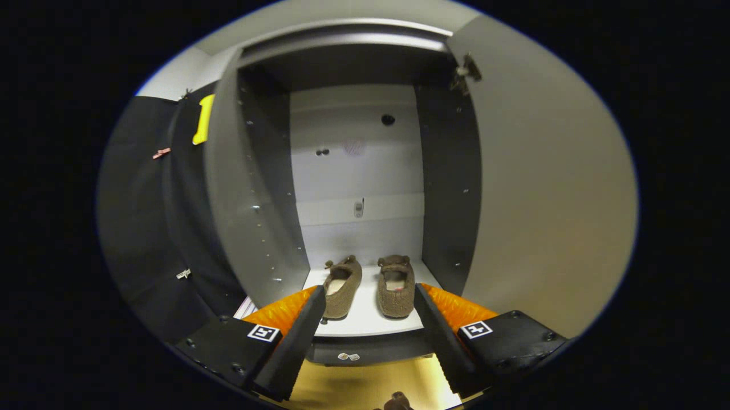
[request] I'd like the distance from the camera to the open shoe cabinet seen at (365, 171).
[A] 333mm
[B] 485mm
[reply] [B]
[request] Camera-to-white bottom shelf seen at (365, 324) range?
[A] 311mm
[B] 144mm
[reply] [A]
[request] how about the spot at (348, 258), is it farther than 300mm from the camera
[A] No
[B] Yes
[reply] [B]
[request] How far is the spot at (465, 142) from where the picture was taken?
[A] 508mm
[B] 247mm
[reply] [B]
[request] In this picture, how far from the camera is the spot at (305, 248)?
[A] 2169mm
[B] 527mm
[C] 1354mm
[D] 845mm
[reply] [B]
